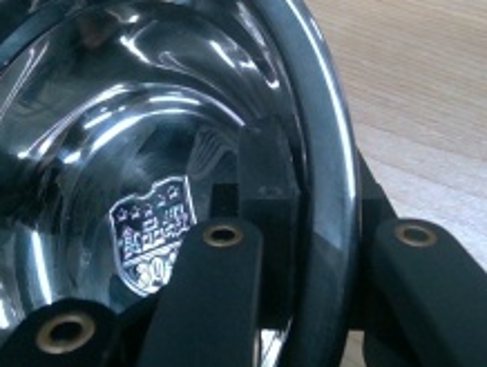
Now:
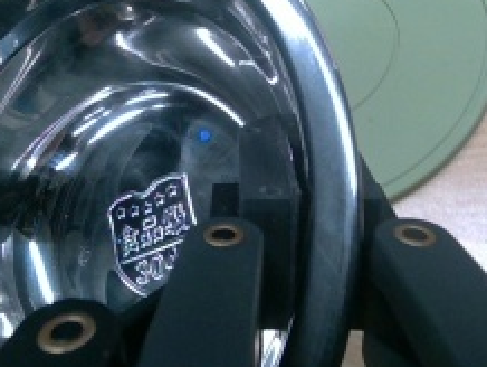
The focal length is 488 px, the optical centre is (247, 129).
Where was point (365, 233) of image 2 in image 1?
on the gripper
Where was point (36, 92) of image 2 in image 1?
moved
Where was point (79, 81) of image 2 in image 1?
moved
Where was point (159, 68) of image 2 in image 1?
moved
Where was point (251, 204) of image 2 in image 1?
on the gripper
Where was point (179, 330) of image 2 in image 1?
on the gripper
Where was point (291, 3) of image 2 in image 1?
moved
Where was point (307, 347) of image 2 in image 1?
on the gripper
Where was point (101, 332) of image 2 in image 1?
on the gripper
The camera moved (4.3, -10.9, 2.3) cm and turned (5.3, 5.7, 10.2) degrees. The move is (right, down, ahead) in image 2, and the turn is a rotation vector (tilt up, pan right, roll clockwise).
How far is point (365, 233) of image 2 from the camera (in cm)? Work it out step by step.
Same point in image 1: it moves with the camera, so can't triangulate
Estimated depth ≈ 8.1 cm
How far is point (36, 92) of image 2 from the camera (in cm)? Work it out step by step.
Same point in image 1: it moved, so can't triangulate
Estimated depth ≈ 18.1 cm
